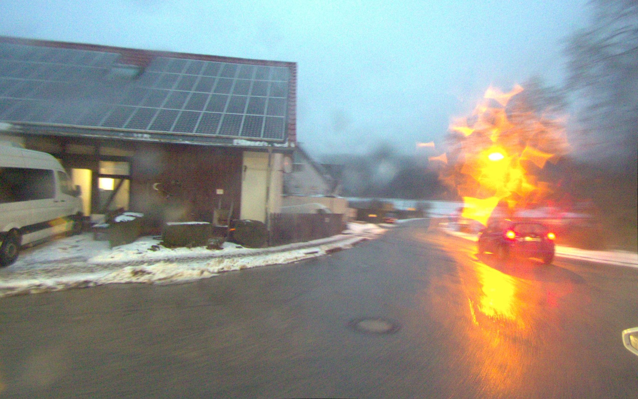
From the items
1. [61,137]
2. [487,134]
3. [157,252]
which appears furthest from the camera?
[487,134]

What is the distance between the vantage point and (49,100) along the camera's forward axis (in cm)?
1200

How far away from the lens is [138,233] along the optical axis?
11.0 meters

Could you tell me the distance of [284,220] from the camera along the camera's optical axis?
43.7 ft

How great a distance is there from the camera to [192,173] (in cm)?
1238

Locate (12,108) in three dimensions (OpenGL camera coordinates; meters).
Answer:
(-10.93, 3.17, -11.59)

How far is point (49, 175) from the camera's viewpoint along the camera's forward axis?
9.40m

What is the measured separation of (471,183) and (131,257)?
29.7m

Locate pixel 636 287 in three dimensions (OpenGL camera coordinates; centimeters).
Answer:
(676, -175, -702)

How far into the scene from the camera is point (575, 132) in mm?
21105

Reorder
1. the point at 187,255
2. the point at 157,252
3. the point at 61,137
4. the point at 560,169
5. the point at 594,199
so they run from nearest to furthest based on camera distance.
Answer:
the point at 157,252
the point at 187,255
the point at 61,137
the point at 594,199
the point at 560,169

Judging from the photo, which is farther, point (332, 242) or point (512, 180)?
point (512, 180)

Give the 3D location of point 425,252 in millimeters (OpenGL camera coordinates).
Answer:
(3940, -1859, -12412)

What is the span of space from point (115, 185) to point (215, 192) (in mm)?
3656

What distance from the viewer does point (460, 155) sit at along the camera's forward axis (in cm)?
2946

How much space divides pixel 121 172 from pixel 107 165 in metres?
0.61

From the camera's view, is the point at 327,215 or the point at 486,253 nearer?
the point at 486,253

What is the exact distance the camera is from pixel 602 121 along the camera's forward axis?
69.1 ft

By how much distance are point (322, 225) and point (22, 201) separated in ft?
37.4

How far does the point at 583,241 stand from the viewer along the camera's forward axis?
55.6 ft

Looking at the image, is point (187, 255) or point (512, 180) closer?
point (187, 255)

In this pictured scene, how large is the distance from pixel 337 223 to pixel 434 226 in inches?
1518

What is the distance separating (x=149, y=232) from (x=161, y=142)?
10.5 feet
